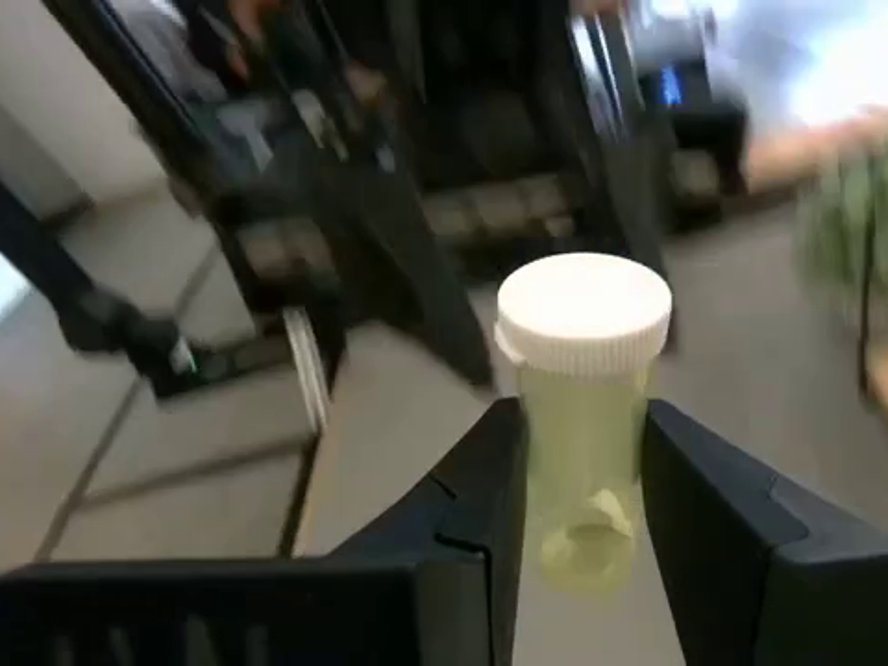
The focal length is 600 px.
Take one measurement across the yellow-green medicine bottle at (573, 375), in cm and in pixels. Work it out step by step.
Physical size ~ 5.8 cm
Edge pixels: (545, 574), (591, 253)
Size in pixels = sqrt((591 - 545)**2 + (574 - 253)**2) = 324 px
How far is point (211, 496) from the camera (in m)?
1.83
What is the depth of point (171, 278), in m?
2.92
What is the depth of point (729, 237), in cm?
66.8
